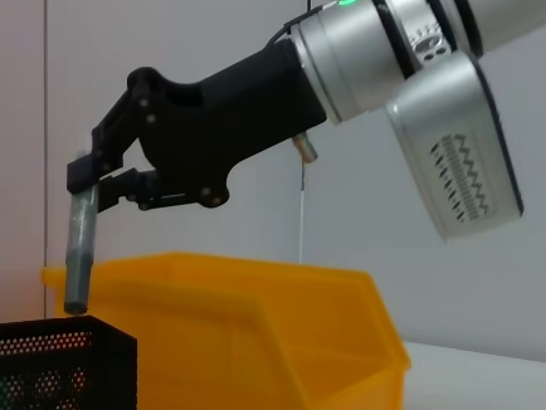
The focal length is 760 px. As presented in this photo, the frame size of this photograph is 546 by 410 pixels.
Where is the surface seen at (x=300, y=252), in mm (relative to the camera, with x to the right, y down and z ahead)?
(33, 57, 919)

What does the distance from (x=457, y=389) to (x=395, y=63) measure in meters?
0.406

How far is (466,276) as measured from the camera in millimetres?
824

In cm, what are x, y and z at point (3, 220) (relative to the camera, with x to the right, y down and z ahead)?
(-18.9, 1.1, 54.2)

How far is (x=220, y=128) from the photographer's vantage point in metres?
0.366

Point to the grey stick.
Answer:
(78, 253)

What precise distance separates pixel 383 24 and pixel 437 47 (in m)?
0.026

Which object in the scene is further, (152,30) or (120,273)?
(152,30)

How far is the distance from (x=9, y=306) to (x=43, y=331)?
15.8cm

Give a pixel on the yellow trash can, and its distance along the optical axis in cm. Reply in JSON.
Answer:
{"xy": [264, 355], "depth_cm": 42.2}

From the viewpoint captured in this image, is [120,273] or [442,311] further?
[442,311]

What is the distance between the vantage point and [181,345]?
0.457 m

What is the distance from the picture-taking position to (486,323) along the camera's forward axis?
813mm

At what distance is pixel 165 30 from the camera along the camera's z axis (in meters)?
0.691

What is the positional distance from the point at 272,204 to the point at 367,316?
1.173 ft

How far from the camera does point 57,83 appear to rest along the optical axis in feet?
1.914

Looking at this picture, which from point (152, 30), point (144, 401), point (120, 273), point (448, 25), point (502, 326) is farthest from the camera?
point (502, 326)

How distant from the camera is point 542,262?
2.584 feet

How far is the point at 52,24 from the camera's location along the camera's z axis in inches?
22.78
